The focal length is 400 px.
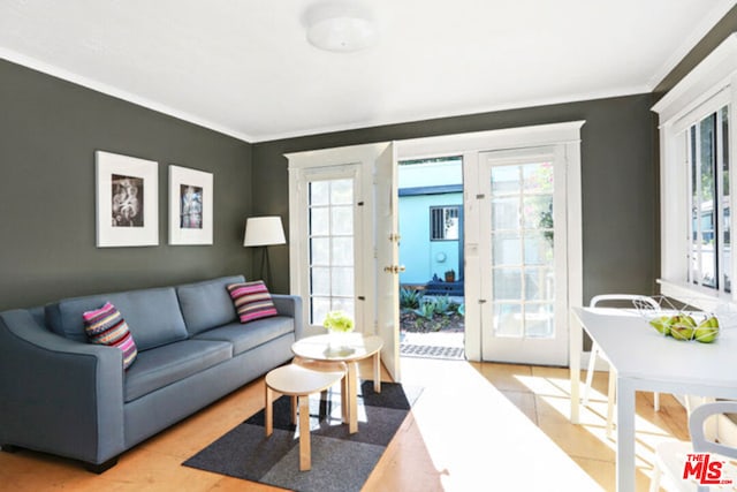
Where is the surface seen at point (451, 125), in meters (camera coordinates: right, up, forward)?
(0.82, 1.19, 3.95)

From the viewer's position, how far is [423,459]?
2203 mm

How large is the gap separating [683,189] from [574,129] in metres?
0.97

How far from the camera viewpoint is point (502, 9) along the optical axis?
2188 mm

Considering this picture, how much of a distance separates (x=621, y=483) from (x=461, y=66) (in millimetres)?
2614

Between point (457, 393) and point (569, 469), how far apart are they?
3.51 ft

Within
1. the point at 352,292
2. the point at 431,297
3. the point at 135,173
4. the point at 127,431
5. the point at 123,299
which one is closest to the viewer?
the point at 127,431

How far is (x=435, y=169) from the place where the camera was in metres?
8.28

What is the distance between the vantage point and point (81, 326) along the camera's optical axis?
2436 millimetres

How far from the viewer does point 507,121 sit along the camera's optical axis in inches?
148

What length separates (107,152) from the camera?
123 inches

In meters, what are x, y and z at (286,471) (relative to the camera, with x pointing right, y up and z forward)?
(-0.43, -1.17, 2.09)

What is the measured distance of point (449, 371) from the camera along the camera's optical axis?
11.8 feet

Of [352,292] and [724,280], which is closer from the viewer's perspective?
[724,280]

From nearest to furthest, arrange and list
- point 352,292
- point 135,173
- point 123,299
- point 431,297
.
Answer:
point 123,299 → point 135,173 → point 352,292 → point 431,297

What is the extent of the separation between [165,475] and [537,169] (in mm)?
3604

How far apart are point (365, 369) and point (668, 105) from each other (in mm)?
3269

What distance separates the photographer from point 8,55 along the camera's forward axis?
253cm

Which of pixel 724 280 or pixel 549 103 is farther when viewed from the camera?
pixel 549 103

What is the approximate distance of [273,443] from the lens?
94.0 inches

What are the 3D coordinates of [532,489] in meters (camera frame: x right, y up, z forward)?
(0.79, -1.17, 1.93)

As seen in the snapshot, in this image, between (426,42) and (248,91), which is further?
(248,91)

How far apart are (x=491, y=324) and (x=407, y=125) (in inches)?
85.1
